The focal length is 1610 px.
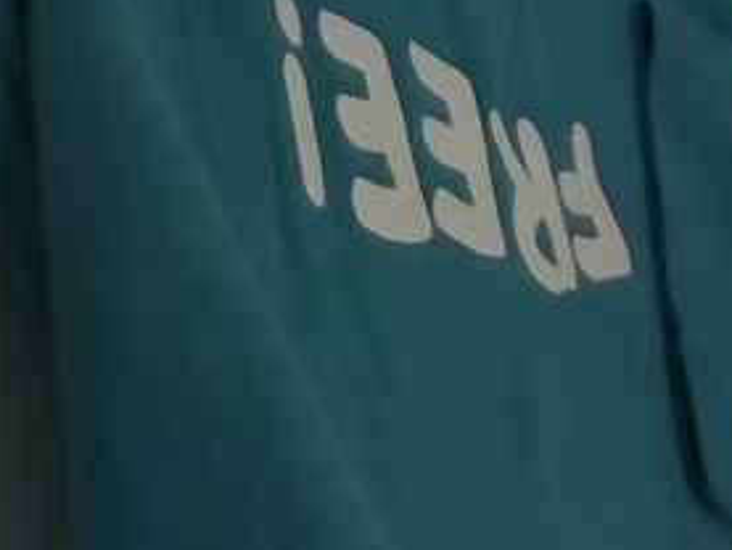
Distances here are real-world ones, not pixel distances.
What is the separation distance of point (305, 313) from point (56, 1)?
9.4 cm

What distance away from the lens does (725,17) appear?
1.964ft

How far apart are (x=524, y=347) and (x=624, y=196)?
0.363ft

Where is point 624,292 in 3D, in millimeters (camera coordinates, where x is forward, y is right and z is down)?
(467, 73, 5)

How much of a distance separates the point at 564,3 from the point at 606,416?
13.6 cm

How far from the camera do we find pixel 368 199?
0.349 meters

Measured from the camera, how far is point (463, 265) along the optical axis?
0.379 meters

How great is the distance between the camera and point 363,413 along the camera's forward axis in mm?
324

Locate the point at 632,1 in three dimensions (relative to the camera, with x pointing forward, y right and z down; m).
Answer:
(0.545, 0.087, -0.090)

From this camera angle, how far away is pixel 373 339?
1.101 ft

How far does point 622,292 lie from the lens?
464 mm

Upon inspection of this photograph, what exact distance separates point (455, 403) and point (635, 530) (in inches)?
3.34

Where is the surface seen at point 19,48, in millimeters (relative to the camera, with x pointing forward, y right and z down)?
(250, -54, -36)

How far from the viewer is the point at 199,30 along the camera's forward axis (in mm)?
312

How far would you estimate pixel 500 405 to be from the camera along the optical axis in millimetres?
374

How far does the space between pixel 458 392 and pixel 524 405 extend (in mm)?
30

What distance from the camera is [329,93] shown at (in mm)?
348
